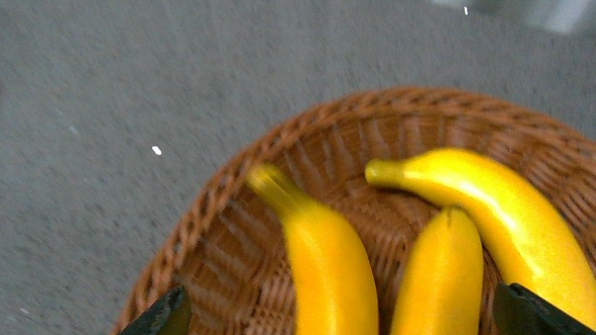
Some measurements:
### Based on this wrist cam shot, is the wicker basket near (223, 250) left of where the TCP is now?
Yep

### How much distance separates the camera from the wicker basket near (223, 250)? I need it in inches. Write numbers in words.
Eight inches

